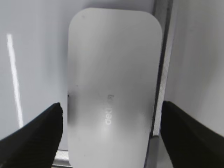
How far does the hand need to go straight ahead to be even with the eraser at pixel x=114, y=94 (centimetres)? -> about 0.9 cm
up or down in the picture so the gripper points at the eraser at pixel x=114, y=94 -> up
